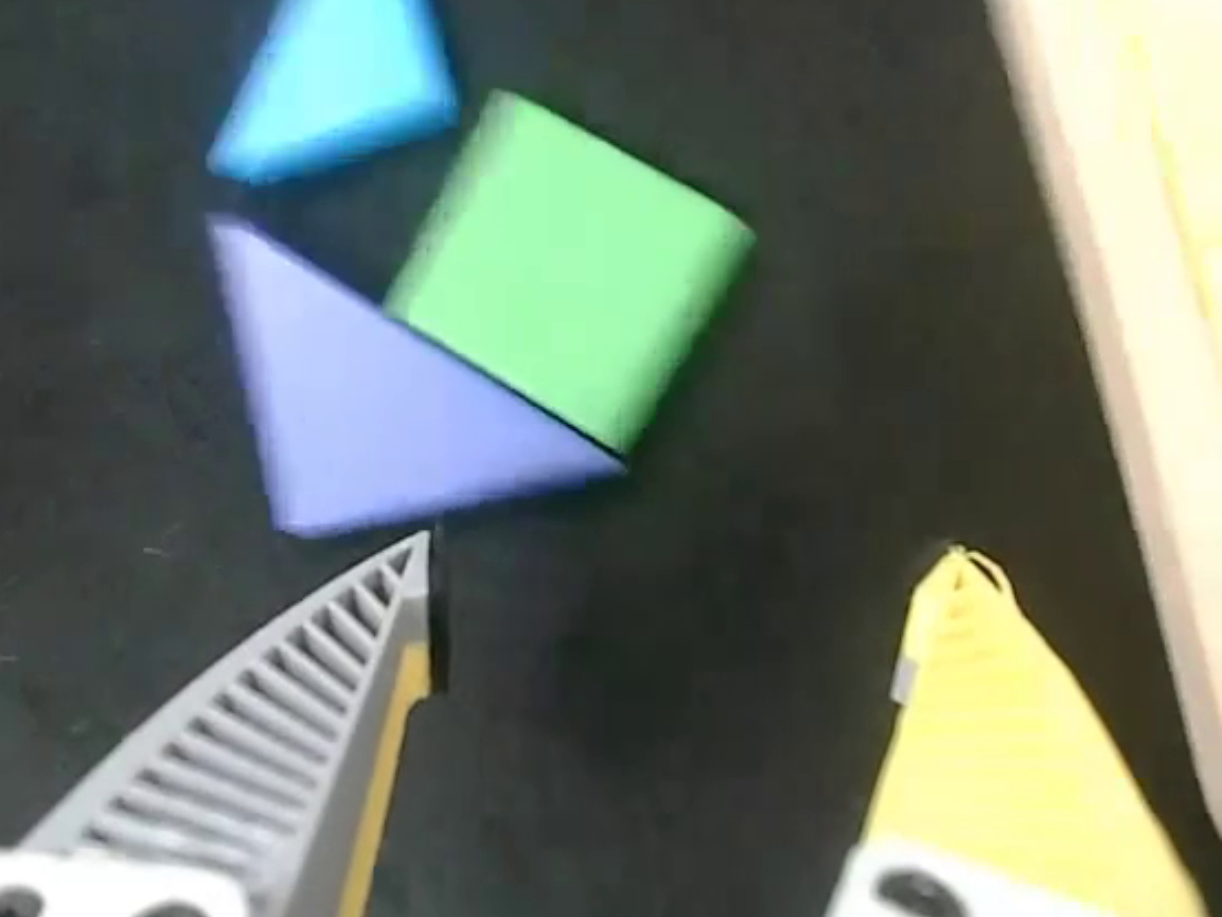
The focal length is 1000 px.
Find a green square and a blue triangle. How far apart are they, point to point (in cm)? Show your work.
Green square: pixel (566, 268), depth ≈ 13.5 cm
Blue triangle: pixel (378, 429), depth ≈ 13.8 cm
Difference in the image plane ≈ 3.4 cm
Depth difference = 13.8 - 13.5 = 0.3 cm
Distance = √(difference in the image plane² + depth difference²) = √(3.4² + 0.3²) = 3.4 cm
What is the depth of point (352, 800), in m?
0.092
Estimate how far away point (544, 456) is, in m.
0.134
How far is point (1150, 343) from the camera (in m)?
0.126
